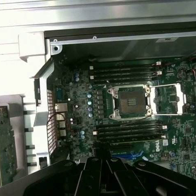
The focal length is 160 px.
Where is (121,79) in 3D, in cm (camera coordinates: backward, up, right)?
(-35.2, 3.9, 5.2)

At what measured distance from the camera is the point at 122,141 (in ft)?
1.079

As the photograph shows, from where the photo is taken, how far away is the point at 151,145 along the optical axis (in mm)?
356

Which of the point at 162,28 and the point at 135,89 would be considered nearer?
the point at 162,28

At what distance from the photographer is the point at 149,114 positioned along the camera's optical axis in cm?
35.2

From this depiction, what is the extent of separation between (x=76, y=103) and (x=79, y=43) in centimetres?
16.7

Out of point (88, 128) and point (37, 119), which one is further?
point (88, 128)

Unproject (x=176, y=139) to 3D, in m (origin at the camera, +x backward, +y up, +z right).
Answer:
(-0.359, -0.093, 0.173)

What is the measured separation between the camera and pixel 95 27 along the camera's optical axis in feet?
0.667

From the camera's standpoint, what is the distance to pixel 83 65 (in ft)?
1.124

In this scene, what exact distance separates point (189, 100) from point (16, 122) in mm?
391

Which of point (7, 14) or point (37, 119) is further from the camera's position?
point (7, 14)

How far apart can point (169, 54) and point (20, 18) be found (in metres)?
0.339

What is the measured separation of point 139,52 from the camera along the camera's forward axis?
304 mm

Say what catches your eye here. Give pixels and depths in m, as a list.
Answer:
- CPU socket [131,101]: 0.352 m
- motherboard [84,122]: 0.347 m
- gpu [5,147]: 0.299 m

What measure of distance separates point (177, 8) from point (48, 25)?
0.302 meters

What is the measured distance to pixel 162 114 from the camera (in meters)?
0.331

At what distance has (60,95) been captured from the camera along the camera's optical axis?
0.341 m
